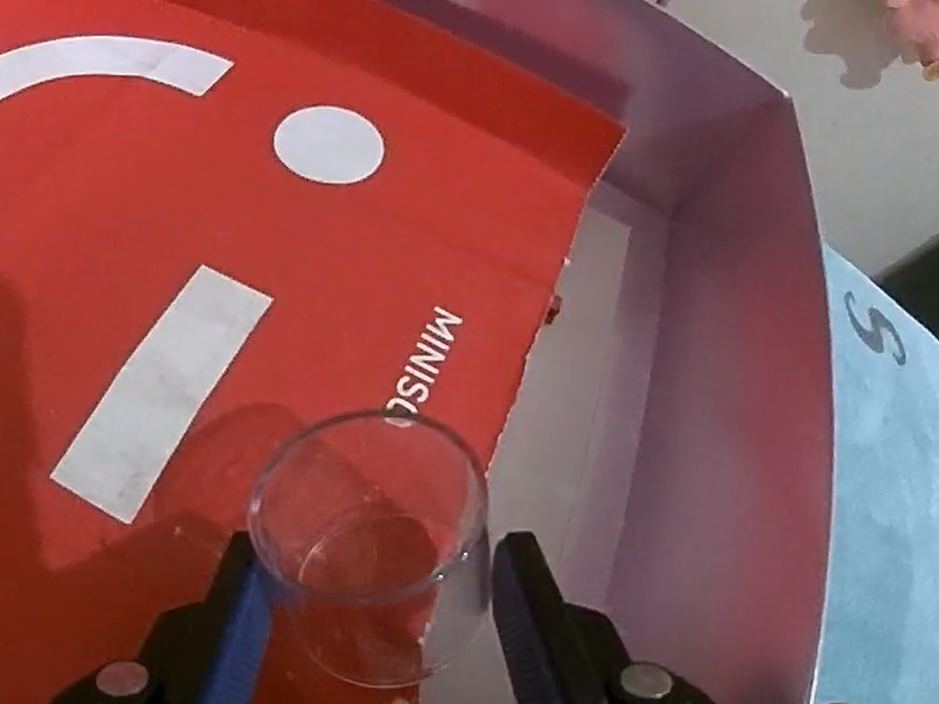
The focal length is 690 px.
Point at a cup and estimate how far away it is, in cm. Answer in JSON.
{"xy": [369, 533], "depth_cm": 14.2}
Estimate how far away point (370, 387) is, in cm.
16.1
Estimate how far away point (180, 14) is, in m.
0.204
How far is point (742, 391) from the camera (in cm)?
13.9
